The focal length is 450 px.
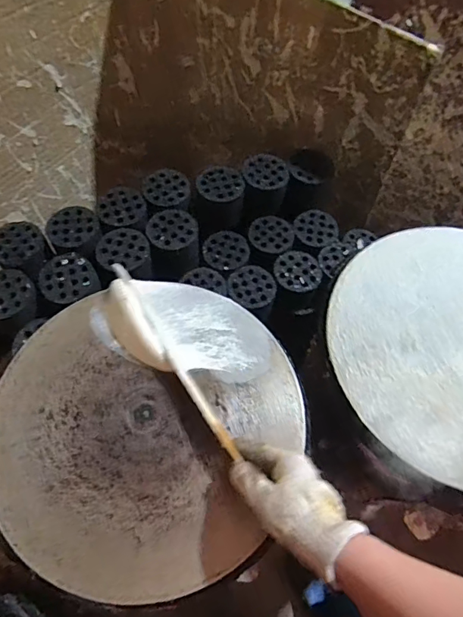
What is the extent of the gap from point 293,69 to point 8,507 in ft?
3.084

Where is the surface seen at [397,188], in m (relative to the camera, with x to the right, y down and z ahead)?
(0.495, -0.357, 1.338)

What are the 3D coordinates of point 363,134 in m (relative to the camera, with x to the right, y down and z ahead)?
(0.293, -0.387, 0.994)

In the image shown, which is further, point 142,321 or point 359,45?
point 359,45

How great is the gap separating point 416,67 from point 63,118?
843 millimetres

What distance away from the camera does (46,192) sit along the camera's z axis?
123.0cm

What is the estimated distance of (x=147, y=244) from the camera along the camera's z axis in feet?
2.843

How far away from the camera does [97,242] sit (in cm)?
86.2

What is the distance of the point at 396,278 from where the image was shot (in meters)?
0.656

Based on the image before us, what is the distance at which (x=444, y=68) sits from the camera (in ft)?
3.409

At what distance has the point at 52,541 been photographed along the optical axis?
0.488 meters

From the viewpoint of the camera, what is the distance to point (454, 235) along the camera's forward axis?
2.348 feet

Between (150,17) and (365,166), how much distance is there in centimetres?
62.9

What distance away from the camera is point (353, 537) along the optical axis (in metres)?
0.385

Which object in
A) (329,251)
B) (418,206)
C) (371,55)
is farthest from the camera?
(418,206)

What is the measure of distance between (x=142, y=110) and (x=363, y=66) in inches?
26.52

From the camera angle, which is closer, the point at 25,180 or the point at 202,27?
the point at 202,27

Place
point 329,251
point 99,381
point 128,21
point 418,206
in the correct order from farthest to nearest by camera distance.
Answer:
point 418,206 > point 128,21 > point 329,251 > point 99,381

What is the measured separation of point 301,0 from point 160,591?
96.0 cm

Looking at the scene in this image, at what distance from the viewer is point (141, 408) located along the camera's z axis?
0.554 m

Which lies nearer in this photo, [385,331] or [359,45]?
[385,331]

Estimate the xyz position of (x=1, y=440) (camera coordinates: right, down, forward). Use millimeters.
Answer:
(-275, 158, 537)

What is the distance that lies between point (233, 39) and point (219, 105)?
197mm
